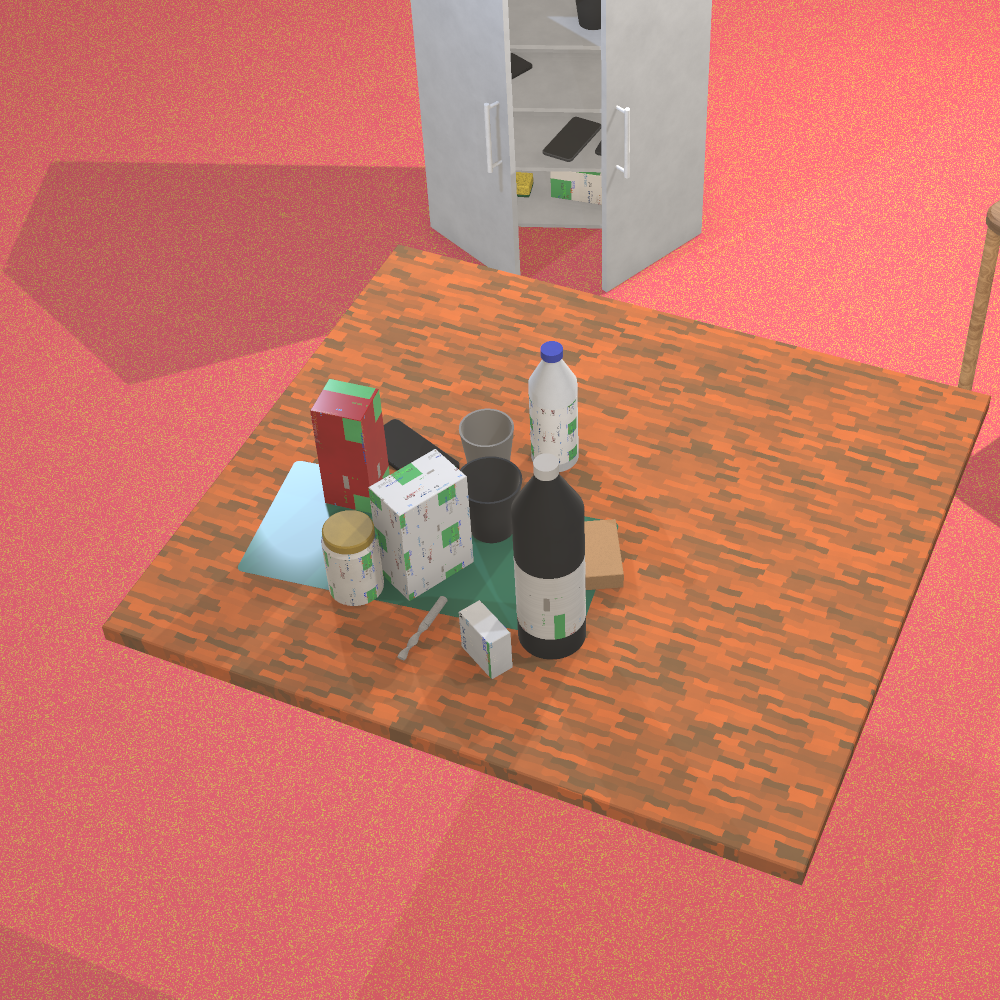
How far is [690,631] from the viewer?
7.654 ft

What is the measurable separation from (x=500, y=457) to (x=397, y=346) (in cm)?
38.4

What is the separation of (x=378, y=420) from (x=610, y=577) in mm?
378

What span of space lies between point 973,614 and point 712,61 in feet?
6.078

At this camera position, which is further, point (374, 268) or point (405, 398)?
point (374, 268)

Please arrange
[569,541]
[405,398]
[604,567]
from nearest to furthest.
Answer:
[569,541], [604,567], [405,398]

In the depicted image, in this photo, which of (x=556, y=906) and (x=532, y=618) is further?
(x=556, y=906)

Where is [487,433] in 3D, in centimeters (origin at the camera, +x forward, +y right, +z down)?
(252.8, -1.7, -9.3)

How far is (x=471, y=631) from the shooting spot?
7.462ft

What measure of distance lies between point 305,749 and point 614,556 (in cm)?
95.3

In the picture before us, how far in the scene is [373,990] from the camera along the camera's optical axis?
9.208 ft

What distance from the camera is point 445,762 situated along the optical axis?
10.167ft

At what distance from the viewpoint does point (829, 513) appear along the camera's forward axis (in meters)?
2.466

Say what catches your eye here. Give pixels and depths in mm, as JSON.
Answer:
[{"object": "cup", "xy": [486, 434], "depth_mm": 2530}, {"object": "box", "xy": [485, 639], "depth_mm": 2247}]

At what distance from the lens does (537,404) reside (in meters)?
2.459

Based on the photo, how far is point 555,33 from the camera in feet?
12.466

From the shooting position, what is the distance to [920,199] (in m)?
4.123

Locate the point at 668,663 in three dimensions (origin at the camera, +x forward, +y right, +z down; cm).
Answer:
(229.8, 21.3, 20.7)
